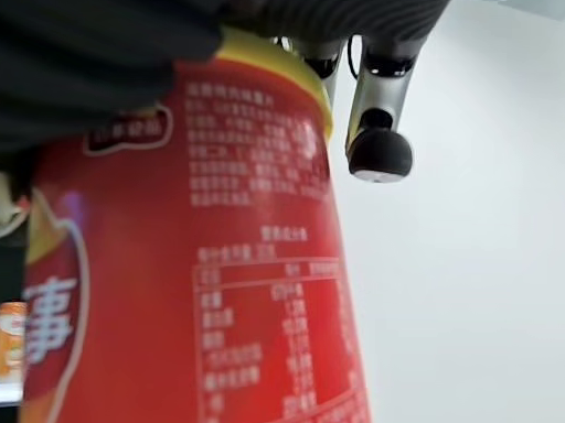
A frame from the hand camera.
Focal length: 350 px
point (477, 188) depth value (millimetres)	1022
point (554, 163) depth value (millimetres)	1131
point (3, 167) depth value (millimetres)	68
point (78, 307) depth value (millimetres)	60
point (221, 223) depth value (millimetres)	64
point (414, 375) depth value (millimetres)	773
